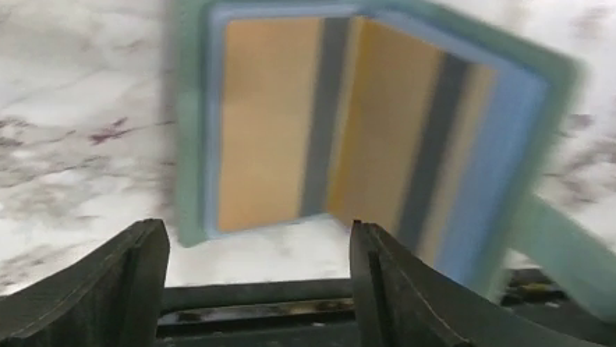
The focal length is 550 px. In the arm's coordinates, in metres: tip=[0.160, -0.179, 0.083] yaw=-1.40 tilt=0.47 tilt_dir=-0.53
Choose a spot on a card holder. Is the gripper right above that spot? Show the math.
Card holder: at (191, 103)
Spot straight below the gripper: (208, 133)
Offset right in the image ≈ -0.004 m
Offset up in the image ≈ 0.010 m
Image right, in the arm's axes = (cos(yaw), sin(yaw)) = (cos(-1.40), sin(-1.40)) = (0.170, -0.985)
Image up, in the arm's axes = (-sin(yaw), cos(yaw)) = (0.985, 0.170)
Move = offset right × image right + offset up × image up = -0.004 × (0.170, -0.985) + 0.010 × (0.985, 0.170) = (0.009, 0.006) m
Goal = tip + move = (0.160, -0.179) + (0.009, 0.006) = (0.169, -0.173) m
Distance to move = √(0.009² + 0.006²) = 0.011 m
Lined up (within 0.02 m)? 0.011 < 0.02, so yes
